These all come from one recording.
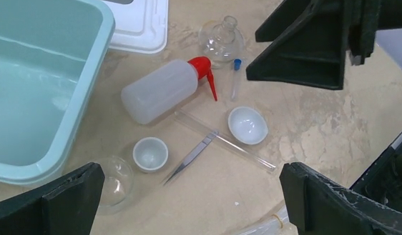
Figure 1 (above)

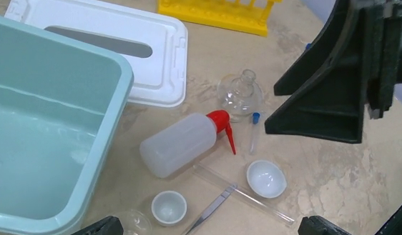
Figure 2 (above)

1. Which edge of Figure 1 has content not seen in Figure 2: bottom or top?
Bottom.
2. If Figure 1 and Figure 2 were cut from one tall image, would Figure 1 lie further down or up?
Down.
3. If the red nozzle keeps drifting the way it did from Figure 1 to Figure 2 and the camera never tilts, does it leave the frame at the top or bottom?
Bottom.
